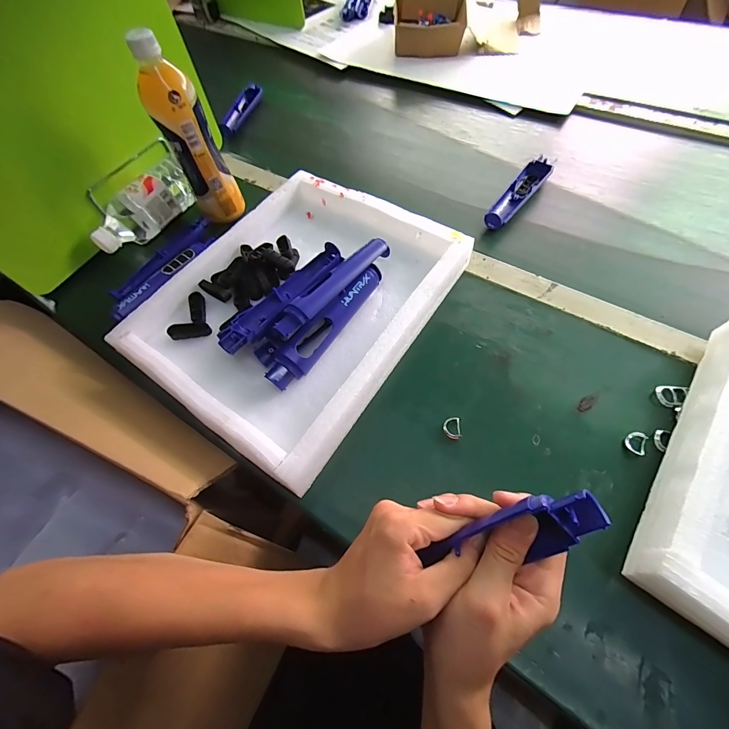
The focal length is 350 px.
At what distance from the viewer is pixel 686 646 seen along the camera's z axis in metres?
0.266

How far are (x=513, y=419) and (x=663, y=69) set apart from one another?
0.829 metres

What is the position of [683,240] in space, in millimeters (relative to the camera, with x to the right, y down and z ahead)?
(423, -165, 463)

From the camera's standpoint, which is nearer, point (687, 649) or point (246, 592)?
point (246, 592)

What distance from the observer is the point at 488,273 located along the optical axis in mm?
457

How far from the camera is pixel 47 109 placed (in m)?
0.510

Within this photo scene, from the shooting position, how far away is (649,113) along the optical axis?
59.8cm

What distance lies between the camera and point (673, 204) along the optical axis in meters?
0.492

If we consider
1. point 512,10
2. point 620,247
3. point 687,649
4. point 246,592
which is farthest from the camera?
point 512,10

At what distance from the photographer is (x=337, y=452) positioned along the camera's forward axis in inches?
14.09

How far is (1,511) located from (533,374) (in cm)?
62.2

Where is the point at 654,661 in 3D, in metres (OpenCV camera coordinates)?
(0.218, 0.223, 0.262)

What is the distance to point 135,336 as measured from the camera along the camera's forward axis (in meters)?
0.403

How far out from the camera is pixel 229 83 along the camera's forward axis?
0.739m

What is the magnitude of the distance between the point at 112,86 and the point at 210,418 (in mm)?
835

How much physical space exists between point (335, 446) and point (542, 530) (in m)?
0.194

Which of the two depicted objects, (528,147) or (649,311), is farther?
(528,147)

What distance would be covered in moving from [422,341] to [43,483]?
1.546 ft

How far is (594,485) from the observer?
1.062 ft

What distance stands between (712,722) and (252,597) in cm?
33.4

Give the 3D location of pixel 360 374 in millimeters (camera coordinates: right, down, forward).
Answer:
(-4, 10, 350)

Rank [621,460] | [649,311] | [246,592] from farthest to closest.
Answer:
[649,311]
[621,460]
[246,592]

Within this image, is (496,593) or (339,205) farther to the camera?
(339,205)
